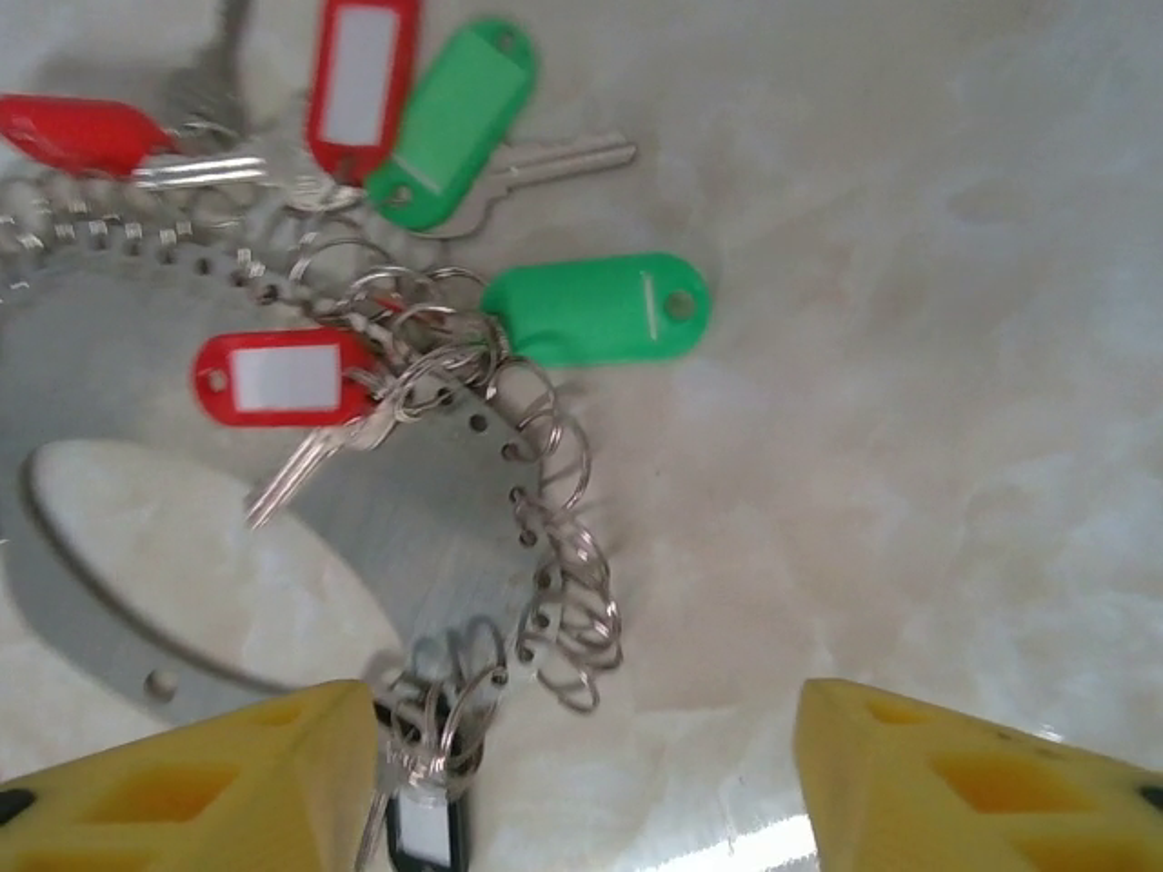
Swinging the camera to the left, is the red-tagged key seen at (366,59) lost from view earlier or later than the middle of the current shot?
later
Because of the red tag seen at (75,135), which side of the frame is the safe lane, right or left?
right
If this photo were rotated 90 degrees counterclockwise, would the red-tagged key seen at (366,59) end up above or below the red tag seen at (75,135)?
above
